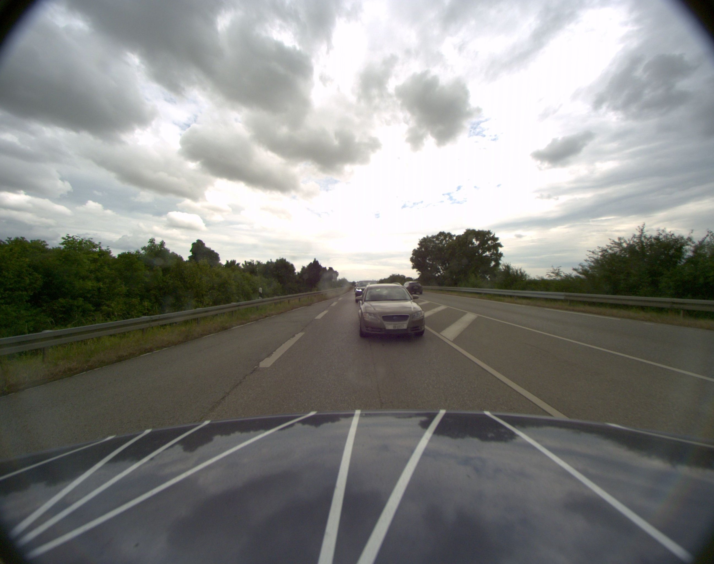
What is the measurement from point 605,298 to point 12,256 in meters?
24.8

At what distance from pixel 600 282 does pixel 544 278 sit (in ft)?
11.0

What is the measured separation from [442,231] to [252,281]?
30.6 m

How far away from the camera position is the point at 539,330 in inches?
301

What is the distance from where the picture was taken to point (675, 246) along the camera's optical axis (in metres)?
9.77

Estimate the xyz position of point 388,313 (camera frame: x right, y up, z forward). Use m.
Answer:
(0.77, -0.73, 6.44)

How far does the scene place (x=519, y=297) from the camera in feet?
49.7

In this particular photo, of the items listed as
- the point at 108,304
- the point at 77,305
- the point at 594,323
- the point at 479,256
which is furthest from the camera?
the point at 479,256

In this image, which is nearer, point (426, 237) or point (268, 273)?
point (426, 237)

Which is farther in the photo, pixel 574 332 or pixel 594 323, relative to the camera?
pixel 594 323

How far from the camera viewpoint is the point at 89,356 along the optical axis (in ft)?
19.1

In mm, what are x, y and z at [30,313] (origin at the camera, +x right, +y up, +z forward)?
(-13983, -1209, 10696)

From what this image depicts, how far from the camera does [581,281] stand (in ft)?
43.7

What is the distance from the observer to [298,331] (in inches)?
337

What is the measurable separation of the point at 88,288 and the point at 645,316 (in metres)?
24.3

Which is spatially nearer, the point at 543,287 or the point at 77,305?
the point at 77,305

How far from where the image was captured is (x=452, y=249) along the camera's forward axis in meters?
36.1

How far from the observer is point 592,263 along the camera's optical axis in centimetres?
1296

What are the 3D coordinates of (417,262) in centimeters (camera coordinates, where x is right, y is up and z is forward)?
(1021, 386, 4331)

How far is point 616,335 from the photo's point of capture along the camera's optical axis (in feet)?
22.2

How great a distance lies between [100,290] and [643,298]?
87.3 feet

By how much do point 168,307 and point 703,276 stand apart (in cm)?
2782

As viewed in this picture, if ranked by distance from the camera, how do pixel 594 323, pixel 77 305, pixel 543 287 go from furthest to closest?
pixel 543 287, pixel 77 305, pixel 594 323
